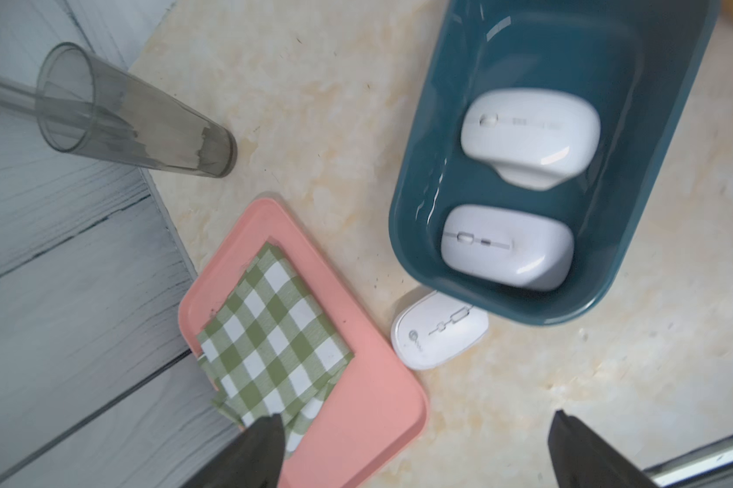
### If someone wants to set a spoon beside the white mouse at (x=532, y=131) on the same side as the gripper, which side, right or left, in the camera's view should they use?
left

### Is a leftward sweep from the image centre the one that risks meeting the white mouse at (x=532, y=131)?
no

